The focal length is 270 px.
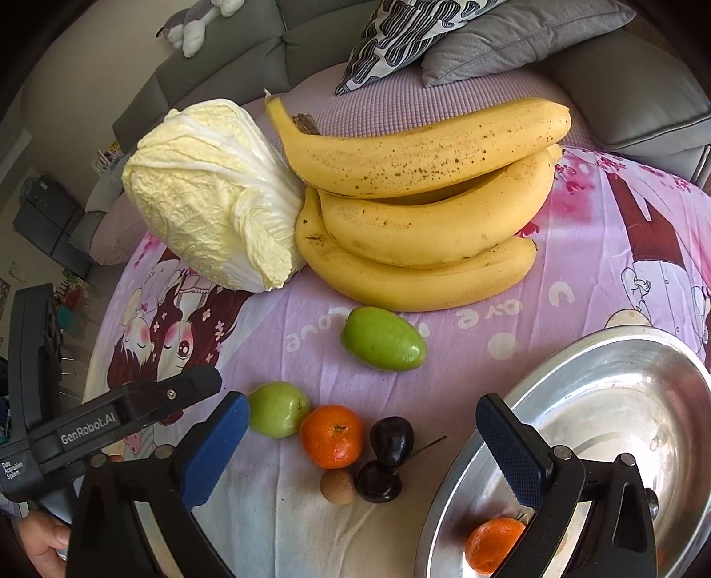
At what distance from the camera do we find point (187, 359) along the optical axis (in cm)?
25.1

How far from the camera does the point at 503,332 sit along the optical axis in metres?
0.16

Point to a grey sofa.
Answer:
[221, 66]

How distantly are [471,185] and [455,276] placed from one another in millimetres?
60

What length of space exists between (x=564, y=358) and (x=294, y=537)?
21.2 centimetres

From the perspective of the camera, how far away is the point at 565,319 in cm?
14.6

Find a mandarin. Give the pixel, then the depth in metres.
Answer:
(333, 437), 0.144 metres

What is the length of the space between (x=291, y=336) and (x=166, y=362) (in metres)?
0.19

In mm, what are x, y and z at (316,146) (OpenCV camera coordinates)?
(-24, -92, 129)

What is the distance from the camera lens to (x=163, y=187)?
104mm

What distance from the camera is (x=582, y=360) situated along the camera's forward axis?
11.2 centimetres

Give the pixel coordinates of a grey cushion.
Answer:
[524, 40]

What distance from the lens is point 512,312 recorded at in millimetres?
163

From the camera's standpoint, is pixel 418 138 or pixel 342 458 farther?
pixel 342 458

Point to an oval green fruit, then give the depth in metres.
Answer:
(382, 338), 0.160 metres

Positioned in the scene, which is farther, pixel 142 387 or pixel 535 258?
pixel 535 258

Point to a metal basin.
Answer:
[622,400]

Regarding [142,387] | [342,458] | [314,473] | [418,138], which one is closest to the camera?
[142,387]

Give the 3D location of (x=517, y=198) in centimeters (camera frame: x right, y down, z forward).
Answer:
(9.1, -6.7, 13.0)

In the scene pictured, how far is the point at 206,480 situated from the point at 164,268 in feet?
1.26

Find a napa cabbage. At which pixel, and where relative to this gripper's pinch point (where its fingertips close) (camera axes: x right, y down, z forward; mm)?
(213, 190), offset (-79, -101, -11)

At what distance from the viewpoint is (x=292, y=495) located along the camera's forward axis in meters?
0.16

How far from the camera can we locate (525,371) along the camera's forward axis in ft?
0.47
